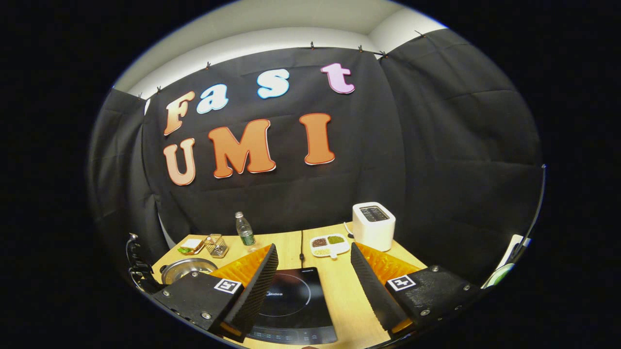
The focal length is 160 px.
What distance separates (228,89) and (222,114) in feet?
0.633

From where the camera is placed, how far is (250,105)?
2.383 ft

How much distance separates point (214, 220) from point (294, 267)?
0.609 meters

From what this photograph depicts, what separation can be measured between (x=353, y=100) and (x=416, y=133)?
16.79 inches

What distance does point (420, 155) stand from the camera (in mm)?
723

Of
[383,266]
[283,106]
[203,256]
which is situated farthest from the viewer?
[283,106]

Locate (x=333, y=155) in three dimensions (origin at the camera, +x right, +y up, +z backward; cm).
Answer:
(11.4, 13.4, -81.1)

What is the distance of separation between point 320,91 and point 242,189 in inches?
29.84

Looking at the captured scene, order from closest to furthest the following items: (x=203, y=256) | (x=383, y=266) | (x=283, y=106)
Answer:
(x=383, y=266) → (x=203, y=256) → (x=283, y=106)

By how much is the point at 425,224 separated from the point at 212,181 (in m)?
1.251

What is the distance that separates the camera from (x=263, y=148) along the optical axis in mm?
768

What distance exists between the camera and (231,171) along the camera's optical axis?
763 mm

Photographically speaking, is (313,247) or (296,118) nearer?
(313,247)

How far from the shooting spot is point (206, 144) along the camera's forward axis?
71.0cm

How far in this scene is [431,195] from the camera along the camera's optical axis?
670 mm

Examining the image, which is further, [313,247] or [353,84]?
[353,84]

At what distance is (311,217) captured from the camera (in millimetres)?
848

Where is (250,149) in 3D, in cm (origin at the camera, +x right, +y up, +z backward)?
(-32.2, 17.1, -76.0)

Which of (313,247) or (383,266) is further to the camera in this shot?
(313,247)

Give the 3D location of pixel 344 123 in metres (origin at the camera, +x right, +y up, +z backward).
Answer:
(0.179, 0.338, -0.795)

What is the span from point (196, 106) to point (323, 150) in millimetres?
856

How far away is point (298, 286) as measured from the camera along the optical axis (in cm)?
33.1

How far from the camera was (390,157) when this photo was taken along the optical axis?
2.752ft
